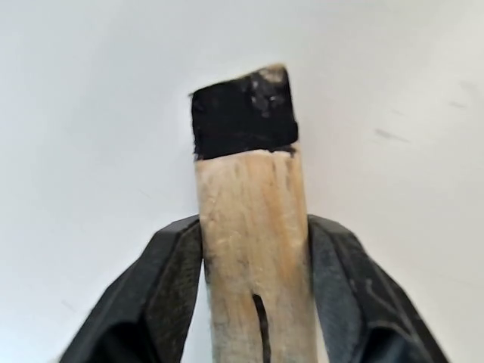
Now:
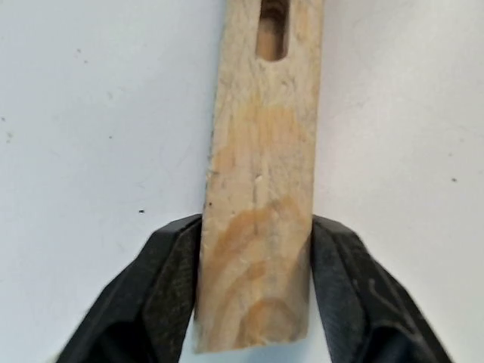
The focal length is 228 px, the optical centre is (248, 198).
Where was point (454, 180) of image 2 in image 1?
hidden
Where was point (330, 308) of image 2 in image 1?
on the gripper
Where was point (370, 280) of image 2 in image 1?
on the gripper
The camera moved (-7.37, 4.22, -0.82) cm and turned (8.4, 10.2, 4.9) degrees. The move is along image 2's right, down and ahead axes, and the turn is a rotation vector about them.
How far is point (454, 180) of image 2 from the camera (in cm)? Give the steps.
Match in image 1: hidden, so can't triangulate
Depth ≈ 10.1 cm
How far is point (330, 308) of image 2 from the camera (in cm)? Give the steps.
Match in image 1: it moves with the camera, so can't triangulate
Depth ≈ 7.0 cm
